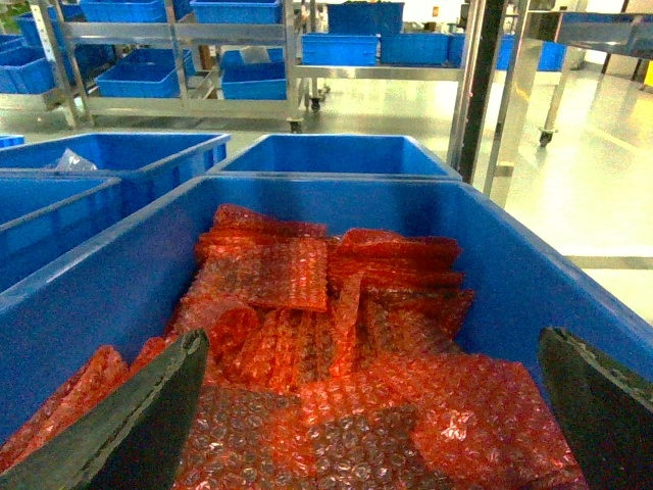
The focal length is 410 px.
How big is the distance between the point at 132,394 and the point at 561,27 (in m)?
0.82

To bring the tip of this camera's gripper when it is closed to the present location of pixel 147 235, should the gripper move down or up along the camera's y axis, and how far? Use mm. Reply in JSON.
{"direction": "up", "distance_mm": 38}

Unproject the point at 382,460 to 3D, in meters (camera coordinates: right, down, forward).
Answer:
(0.025, 0.112, 0.219)

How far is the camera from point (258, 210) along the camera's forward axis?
54.1 cm

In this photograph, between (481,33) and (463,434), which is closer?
(463,434)

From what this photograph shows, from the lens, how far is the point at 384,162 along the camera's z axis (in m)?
0.97

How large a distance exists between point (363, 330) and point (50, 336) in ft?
0.78

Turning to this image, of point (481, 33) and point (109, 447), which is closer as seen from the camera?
point (109, 447)

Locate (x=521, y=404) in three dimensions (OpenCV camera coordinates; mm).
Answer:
(113, 93, 247)

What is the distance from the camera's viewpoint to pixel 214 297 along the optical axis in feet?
1.26

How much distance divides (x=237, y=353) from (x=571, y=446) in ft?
0.84

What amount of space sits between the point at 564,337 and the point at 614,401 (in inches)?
0.76

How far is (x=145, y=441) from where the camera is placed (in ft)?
0.24

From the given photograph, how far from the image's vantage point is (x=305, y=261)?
1.416 feet

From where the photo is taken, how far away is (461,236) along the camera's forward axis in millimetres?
485

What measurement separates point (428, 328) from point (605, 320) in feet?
0.63

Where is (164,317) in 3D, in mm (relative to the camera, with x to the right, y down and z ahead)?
(-164, 64, 395)

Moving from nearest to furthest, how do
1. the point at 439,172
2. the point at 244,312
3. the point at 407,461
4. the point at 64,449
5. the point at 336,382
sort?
the point at 64,449 → the point at 407,461 → the point at 336,382 → the point at 244,312 → the point at 439,172

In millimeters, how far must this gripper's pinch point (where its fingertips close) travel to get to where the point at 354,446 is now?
153

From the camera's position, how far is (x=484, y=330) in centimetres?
39.4

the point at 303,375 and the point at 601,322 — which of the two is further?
the point at 303,375

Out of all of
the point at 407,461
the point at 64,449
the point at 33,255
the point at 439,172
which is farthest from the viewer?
the point at 439,172

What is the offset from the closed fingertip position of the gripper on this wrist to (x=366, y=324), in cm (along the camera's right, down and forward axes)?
(2.1, 4.5, 28.7)

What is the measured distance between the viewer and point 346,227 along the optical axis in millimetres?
555

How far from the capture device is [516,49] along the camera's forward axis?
0.71 metres

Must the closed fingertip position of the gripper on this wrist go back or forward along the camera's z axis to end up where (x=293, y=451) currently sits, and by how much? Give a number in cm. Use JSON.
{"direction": "forward", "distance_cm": 12.7}

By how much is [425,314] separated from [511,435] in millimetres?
205
